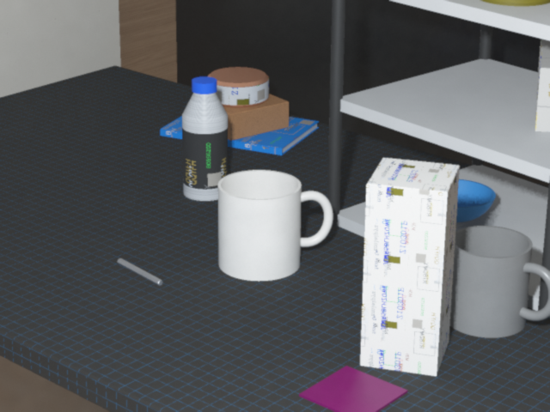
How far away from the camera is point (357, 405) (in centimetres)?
121.0

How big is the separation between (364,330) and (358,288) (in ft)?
0.569

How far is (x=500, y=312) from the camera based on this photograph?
4.352 feet

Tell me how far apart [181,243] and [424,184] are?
0.415 m

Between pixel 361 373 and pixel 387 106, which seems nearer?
pixel 361 373

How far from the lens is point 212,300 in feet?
4.620

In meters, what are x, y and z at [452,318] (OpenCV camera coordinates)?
(0.176, 0.112, 1.354)

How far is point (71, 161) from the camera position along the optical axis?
178.9cm

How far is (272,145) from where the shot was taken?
1.825 m

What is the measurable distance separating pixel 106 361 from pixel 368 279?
0.260 m

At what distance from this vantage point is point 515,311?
133.3 centimetres

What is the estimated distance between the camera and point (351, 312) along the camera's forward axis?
138.5 centimetres

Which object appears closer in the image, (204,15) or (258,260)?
(258,260)

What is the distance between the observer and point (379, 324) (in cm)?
126.0

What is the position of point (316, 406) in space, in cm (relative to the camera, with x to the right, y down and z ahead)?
(3.7, 17.9, 121.2)

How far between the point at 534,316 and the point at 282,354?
251mm

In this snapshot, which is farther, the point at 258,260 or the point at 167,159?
the point at 167,159
